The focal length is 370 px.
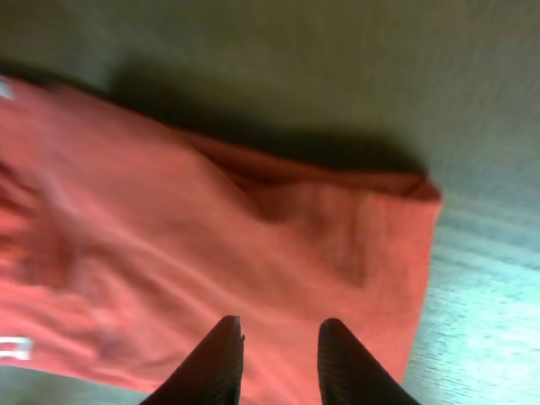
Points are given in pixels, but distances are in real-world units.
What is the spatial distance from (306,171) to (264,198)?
0.03 metres

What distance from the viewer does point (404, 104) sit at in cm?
16.4

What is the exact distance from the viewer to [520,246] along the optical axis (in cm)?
17.2

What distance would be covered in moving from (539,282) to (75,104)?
0.25 metres

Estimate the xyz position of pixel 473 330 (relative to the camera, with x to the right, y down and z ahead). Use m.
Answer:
(0.109, 0.069, 0.192)

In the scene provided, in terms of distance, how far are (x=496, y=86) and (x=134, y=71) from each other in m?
0.17

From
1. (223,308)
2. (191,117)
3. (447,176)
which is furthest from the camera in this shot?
(223,308)

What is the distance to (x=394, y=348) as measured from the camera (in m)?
0.20

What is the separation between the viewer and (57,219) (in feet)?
0.71

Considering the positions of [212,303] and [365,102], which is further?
[212,303]

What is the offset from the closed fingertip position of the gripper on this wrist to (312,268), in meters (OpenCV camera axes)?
(0.020, 0.001, 0.099)

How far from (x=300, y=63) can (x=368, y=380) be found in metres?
0.14

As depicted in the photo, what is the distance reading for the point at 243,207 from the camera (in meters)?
0.19

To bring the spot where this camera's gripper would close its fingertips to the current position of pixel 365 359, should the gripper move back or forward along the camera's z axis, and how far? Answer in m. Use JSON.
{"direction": "back", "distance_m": 0.025}

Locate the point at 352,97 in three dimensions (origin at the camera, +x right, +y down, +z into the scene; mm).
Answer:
(39, -49, 169)

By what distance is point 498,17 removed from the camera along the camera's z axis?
0.14m

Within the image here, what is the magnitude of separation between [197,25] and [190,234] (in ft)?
0.35

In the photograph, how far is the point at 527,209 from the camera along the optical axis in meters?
0.17

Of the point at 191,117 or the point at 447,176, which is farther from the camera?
the point at 191,117

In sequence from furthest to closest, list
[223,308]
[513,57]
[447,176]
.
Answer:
[223,308] → [447,176] → [513,57]

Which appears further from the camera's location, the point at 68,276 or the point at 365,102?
the point at 68,276

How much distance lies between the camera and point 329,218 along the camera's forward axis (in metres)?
0.18

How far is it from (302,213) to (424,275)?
7.0cm

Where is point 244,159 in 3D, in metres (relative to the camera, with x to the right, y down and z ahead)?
(-0.013, -0.022, 0.188)

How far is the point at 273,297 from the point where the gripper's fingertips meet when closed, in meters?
0.11

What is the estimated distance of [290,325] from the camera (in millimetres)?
213

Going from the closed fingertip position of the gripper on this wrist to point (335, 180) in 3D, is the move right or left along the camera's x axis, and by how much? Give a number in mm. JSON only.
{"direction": "right", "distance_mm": 30}
